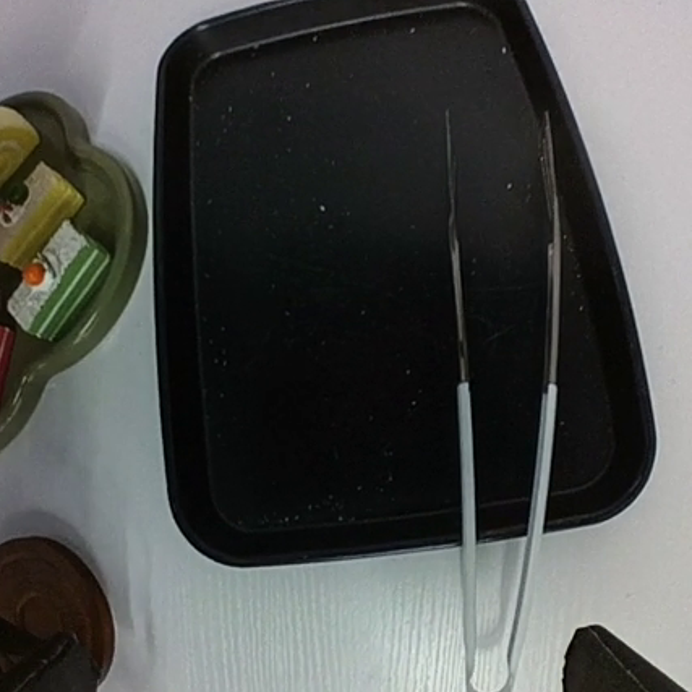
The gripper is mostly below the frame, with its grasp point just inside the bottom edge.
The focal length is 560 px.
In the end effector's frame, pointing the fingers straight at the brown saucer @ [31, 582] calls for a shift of 18.4 cm left and 15.2 cm down.
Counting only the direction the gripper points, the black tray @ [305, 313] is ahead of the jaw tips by 22.3 cm.
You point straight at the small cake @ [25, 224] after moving 19.0 cm left and 4.5 cm up.
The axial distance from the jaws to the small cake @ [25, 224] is 26.1 cm.
